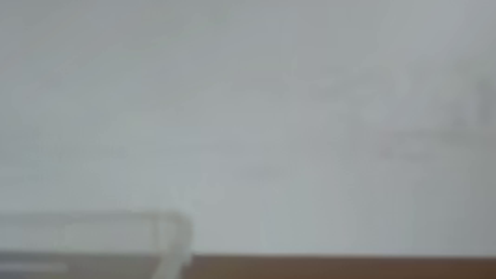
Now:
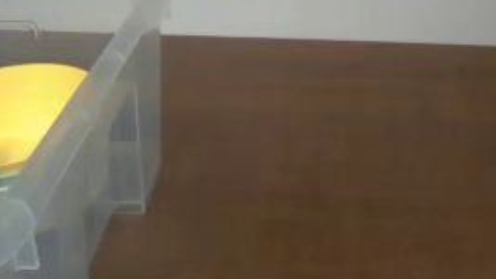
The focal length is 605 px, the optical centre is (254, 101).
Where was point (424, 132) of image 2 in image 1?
out of view
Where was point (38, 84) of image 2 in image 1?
out of view
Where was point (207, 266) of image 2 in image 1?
out of view
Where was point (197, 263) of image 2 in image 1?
out of view
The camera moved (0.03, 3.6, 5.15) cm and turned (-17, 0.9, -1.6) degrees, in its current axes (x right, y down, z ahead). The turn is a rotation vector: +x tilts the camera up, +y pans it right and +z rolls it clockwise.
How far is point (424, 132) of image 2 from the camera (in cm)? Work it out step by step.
Same point in image 1: out of view, so can't triangulate
Estimated depth ≈ 45.7 cm
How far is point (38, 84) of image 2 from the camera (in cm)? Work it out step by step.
Same point in image 1: out of view, so can't triangulate
Estimated depth ≈ 39.8 cm
